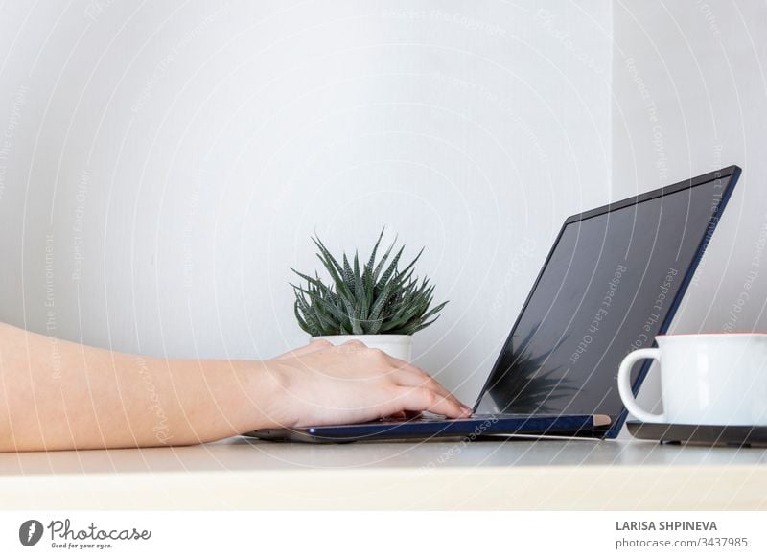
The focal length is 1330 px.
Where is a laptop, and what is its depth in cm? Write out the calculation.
Position in the image: (579, 323)
Edge pixels: (265, 438), (736, 177)
Size in pixels = sqrt((736 - 265)**2 + (438 - 177)**2) = 538 px
Physical size ~ 41.0 cm
Depth = focal length * physical size / size in pixels = 1330 * 41.0 / 538 = 101.4 cm
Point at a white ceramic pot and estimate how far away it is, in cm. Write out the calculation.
Position in the image: (379, 342)
Edge pixels: (312, 337), (412, 348)
Size in pixels = sqrt((412 - 312)**2 + (348 - 337)**2) = 101 px
Physical size ~ 9.3 cm
Depth = focal length * physical size / size in pixels = 1330 * 9.3 / 101 = 122.5 cm
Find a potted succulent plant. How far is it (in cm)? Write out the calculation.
Position in the image: (365, 301)
Edge pixels: (294, 291), (444, 307)
Size in pixels = sqrt((444 - 294)**2 + (307 - 291)**2) = 151 px
Physical size ~ 14.2 cm
Depth = focal length * physical size / size in pixels = 1330 * 14.2 / 151 = 125.1 cm
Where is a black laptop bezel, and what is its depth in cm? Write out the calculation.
Position in the image: (684, 286)
Edge pixels: (475, 410), (732, 165)
Size in pixels = sqrt((732 - 475)**2 + (410 - 165)**2) = 355 px
Physical size ~ 24.0 cm
Depth = focal length * physical size / size in pixels = 1330 * 24.0 / 355 = 89.9 cm
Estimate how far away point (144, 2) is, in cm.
135.2
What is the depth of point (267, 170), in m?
1.391
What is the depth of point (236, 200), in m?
1.375
